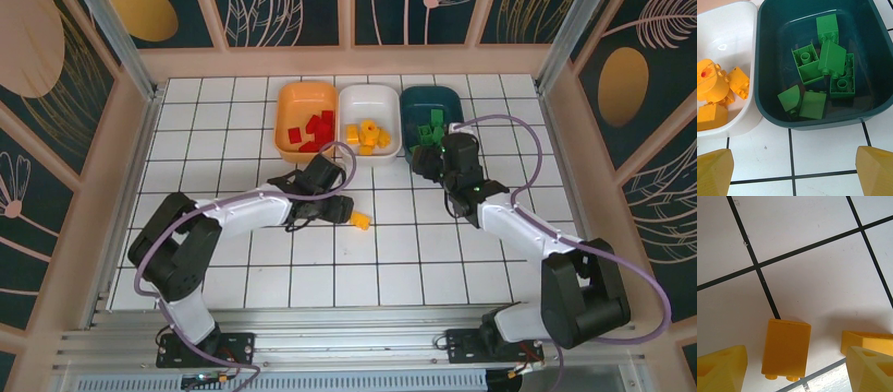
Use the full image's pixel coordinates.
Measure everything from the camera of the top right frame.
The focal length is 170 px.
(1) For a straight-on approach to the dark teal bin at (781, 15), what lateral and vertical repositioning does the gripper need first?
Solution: left: 1.8 cm / up: 6.4 cm
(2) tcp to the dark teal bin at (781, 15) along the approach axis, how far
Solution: 27.9 cm
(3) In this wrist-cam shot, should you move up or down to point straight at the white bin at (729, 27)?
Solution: up
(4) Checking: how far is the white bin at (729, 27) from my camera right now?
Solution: 34.9 cm
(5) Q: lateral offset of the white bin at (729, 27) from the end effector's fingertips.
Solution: left: 12.7 cm
